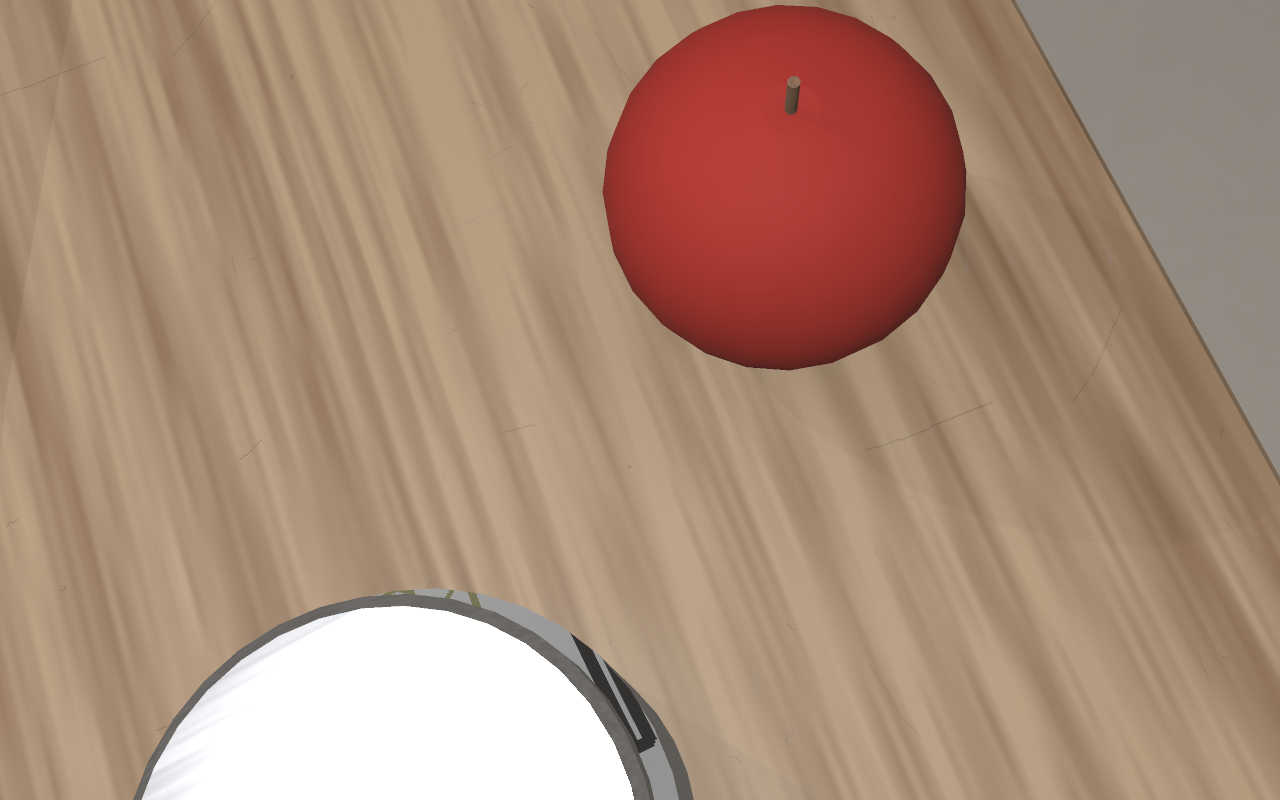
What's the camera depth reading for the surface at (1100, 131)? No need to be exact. Somewhere near 47 in.
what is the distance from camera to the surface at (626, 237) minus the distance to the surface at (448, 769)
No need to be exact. My estimate is 4 in.
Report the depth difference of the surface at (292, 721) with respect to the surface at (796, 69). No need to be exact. Something like -3 in.
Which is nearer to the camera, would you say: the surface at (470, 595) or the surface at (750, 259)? The surface at (470, 595) is closer.
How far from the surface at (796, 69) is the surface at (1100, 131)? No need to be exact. Straight line: 41 in.
